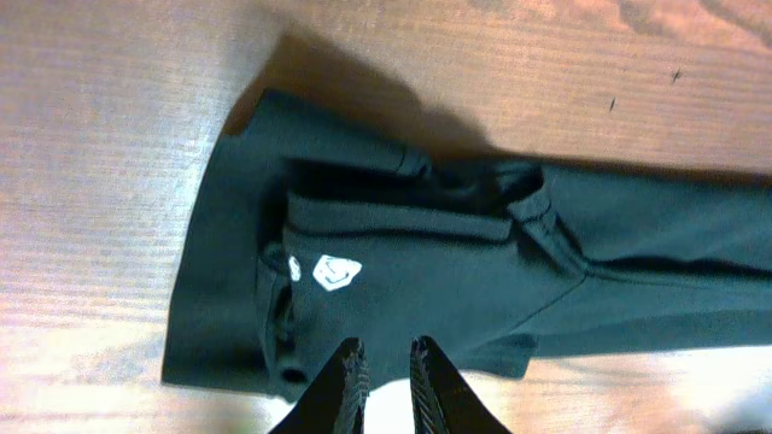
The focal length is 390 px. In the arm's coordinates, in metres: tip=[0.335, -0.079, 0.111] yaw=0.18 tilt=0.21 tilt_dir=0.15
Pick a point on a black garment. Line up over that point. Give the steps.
Black garment: pixel (519, 253)
Spot straight below the gripper: (343, 195)
Error right in the picture: about 0.094 m
Error up in the picture: about -0.040 m
Picture right, in the arm's axes = (cos(yaw), sin(yaw)) = (cos(0.18), sin(0.18)) = (0.984, 0.179)
Picture up, in the arm's axes = (-sin(yaw), cos(yaw)) = (-0.179, 0.984)
Move = error right * picture right + error up * picture up = 0.094 * (0.984, 0.179) + (-0.040) * (-0.179, 0.984) = (0.100, -0.023) m
Goal = tip + move = (0.335, -0.079) + (0.100, -0.023) = (0.435, -0.102) m
Length of the move = sqrt(0.100^2 + (-0.023)^2) = 0.103 m
Lined up to begin with (within 0.02 m)? 0.103 >= 0.02, so no
